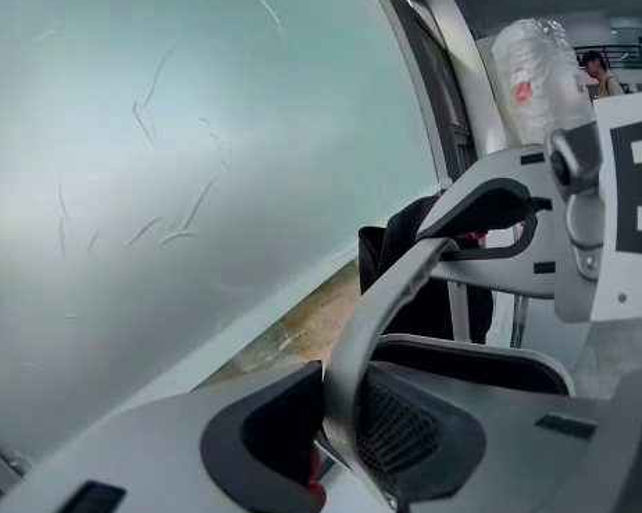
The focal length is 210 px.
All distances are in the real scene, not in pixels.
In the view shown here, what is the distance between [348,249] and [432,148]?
0.805 metres

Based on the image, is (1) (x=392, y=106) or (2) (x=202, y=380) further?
(1) (x=392, y=106)

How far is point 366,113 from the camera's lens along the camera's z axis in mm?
541

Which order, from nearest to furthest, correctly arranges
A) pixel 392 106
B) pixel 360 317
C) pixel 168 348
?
pixel 360 317, pixel 168 348, pixel 392 106

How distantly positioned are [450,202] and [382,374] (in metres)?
0.131

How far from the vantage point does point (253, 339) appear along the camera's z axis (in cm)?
35.2

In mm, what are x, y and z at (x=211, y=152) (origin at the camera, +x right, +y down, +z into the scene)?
(-168, -159, 287)

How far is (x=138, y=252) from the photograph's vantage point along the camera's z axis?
0.230m

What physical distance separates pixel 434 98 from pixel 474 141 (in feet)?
3.048

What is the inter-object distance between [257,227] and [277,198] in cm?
6.6

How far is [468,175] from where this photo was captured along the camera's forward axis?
129 mm

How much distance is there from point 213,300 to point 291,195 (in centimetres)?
22.8

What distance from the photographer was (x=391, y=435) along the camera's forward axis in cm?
6.8

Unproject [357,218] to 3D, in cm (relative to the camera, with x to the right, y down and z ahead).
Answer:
(9.2, -9.5, 51.9)

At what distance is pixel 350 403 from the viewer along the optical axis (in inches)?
3.28

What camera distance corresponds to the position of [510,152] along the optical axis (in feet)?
0.324

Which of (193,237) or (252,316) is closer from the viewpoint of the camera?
(193,237)

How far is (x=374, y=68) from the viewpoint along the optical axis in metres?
0.578

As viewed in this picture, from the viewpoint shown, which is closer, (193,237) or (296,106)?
(193,237)

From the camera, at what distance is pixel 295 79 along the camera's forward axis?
37.7 centimetres

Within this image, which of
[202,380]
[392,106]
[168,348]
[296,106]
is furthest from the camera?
[392,106]

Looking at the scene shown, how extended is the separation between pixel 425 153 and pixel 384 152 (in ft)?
1.305

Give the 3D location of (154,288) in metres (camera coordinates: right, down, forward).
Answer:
(-0.224, 0.042, 0.244)
